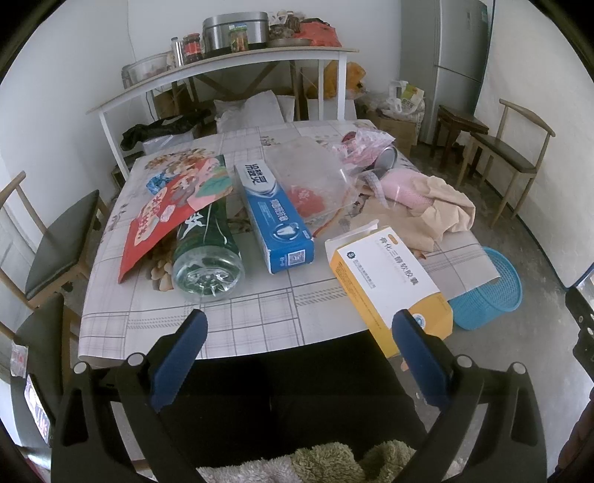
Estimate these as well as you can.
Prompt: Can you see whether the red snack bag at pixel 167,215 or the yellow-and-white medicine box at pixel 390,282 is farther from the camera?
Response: red snack bag

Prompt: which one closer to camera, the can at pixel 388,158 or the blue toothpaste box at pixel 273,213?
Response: blue toothpaste box

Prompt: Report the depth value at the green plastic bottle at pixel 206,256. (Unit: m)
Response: 0.186

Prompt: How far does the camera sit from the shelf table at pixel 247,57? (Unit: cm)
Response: 60.8

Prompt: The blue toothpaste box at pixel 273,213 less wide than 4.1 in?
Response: Yes.

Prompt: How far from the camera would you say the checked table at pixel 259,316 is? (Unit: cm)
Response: 21.9

